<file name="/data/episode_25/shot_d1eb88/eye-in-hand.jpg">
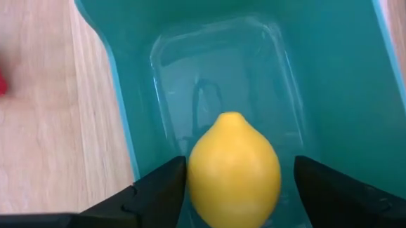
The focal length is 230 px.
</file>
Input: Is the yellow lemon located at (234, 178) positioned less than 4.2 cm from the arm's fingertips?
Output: Yes.
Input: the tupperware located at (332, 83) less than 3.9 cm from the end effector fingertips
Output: No.
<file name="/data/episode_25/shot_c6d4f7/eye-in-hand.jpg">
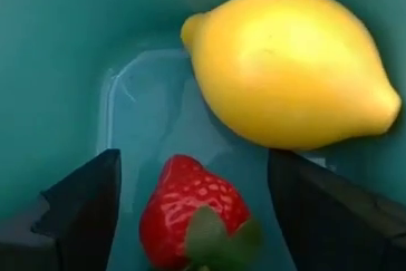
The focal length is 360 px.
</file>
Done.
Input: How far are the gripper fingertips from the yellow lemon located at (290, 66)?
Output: Close to 4.1 cm.
